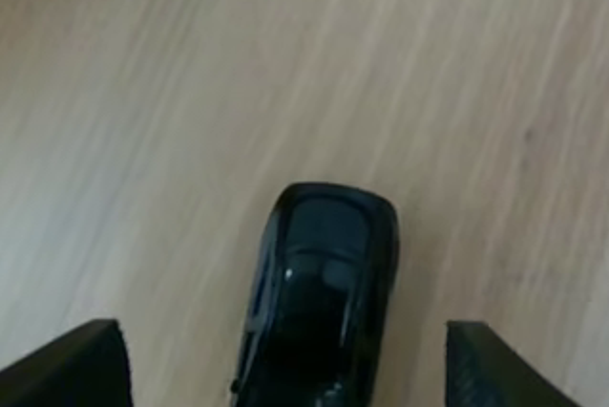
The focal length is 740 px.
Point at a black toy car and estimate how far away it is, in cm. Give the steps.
Location: (308, 354)
Opposite edges: (242, 342), (377, 368)
Size in pixels = √((377 − 242)² + (368 − 342)²) = 137 px
Real size ≈ 2.7 cm
Depth = focal length × real size / size in pixels = 740 × 2.7 / 137 = 14.6 cm
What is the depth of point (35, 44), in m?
0.176
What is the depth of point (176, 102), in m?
0.172
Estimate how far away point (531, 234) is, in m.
0.165
